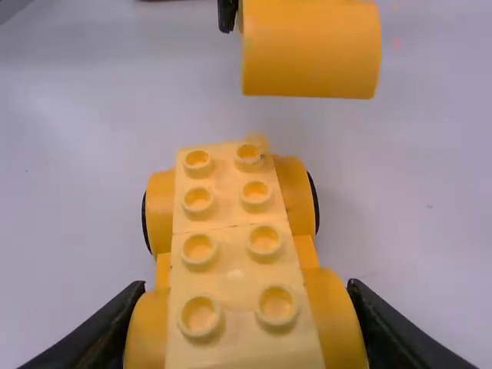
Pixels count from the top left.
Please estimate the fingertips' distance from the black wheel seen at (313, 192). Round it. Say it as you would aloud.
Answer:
four centimetres
